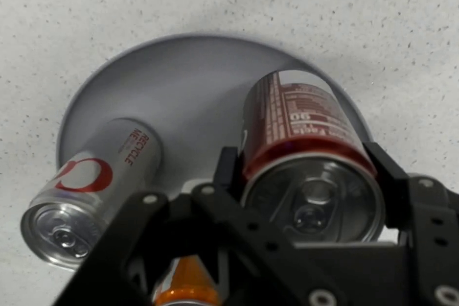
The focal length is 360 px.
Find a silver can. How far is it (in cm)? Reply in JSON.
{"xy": [112, 169], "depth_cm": 22.9}
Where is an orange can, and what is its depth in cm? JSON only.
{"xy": [188, 281], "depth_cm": 23.7}
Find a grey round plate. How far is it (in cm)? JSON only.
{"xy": [181, 71], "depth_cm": 26.4}
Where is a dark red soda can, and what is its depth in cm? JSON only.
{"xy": [303, 110], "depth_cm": 16.0}
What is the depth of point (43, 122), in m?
0.298
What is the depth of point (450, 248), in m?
0.081
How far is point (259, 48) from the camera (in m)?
0.246
